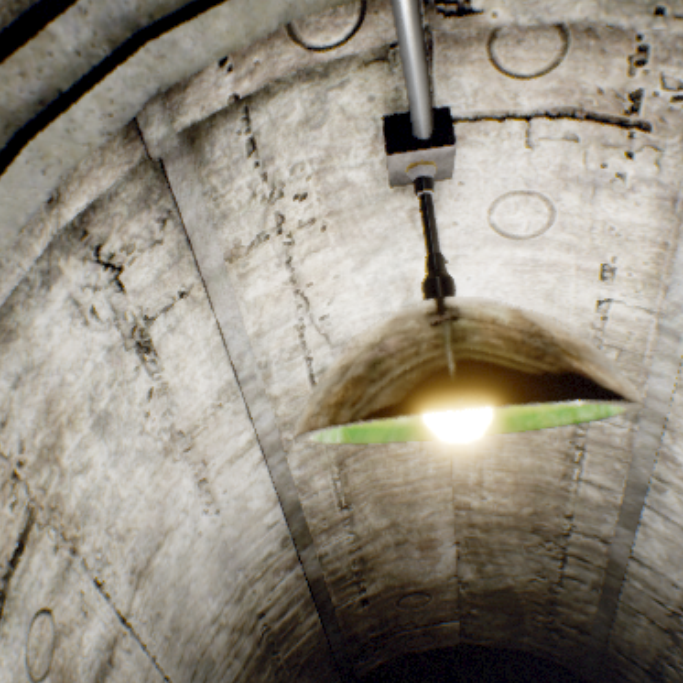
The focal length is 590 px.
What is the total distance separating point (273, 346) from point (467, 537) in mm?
959

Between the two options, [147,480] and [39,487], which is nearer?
[39,487]

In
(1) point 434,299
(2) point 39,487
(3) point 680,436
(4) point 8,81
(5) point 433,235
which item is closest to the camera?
(4) point 8,81

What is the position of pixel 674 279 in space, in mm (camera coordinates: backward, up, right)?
(-1071, 116, 591)

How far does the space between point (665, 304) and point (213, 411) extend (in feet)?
2.96

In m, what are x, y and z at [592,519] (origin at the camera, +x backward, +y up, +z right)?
(-1.62, -0.46, 0.65)

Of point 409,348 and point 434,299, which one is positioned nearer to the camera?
point 409,348

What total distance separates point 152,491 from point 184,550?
0.22m

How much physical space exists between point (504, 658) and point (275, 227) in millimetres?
3793

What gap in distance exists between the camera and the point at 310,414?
2.56 feet

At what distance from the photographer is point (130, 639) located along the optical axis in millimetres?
1320

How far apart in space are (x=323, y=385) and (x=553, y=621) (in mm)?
1666

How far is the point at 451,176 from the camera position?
103 centimetres

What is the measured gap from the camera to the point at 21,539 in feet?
3.28

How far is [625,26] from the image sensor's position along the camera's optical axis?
812mm

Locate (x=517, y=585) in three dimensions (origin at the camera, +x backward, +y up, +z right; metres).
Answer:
(-1.95, -0.76, 0.55)

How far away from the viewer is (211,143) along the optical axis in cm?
92

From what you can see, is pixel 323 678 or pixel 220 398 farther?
pixel 323 678

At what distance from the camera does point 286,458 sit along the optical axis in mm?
1412

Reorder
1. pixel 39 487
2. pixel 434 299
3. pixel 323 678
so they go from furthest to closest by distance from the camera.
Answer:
pixel 323 678
pixel 39 487
pixel 434 299

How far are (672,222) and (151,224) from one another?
2.91 ft

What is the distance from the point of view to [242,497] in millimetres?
1427

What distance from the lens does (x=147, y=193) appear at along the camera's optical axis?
0.92m
